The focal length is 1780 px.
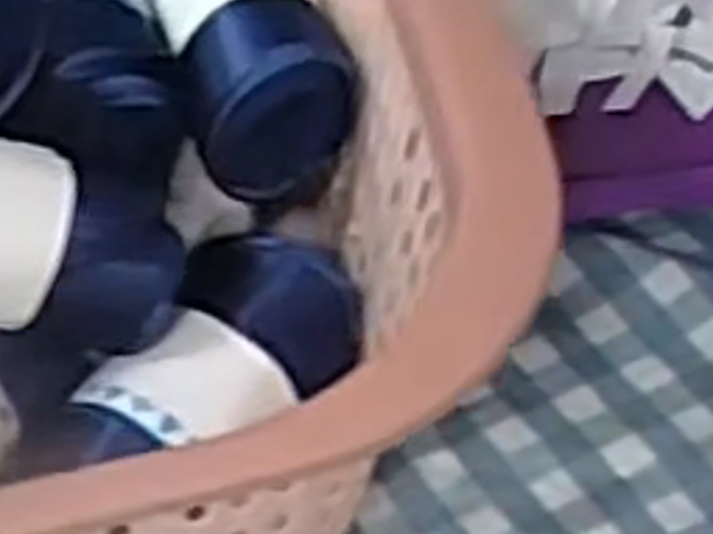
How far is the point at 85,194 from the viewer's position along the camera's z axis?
377 mm

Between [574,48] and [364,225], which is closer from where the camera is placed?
[364,225]

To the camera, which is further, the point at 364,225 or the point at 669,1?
the point at 669,1

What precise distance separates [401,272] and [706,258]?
0.384 ft

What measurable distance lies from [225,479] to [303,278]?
0.116 meters

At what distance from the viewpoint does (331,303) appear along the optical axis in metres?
0.416

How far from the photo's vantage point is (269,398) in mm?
399

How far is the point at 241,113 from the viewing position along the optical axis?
0.404m

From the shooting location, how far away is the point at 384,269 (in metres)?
0.406

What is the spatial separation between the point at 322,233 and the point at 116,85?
0.277 feet

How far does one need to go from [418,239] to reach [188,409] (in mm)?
63

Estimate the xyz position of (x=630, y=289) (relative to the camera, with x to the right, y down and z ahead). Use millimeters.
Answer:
(71, 6, 466)

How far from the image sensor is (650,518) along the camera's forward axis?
426mm

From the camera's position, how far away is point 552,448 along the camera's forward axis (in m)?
0.439

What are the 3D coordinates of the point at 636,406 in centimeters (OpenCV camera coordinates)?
(6.9, 3.4, 44.8)

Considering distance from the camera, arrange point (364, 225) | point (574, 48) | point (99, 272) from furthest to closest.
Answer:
1. point (574, 48)
2. point (364, 225)
3. point (99, 272)

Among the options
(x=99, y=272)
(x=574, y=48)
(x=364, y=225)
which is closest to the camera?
(x=99, y=272)

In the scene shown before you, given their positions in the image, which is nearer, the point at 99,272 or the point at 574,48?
the point at 99,272

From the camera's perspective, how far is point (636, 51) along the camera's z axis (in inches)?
20.59

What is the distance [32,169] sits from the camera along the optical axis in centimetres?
36.7

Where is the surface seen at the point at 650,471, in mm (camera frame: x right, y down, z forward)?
(70, 49, 434)

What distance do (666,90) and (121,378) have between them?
20.4 cm
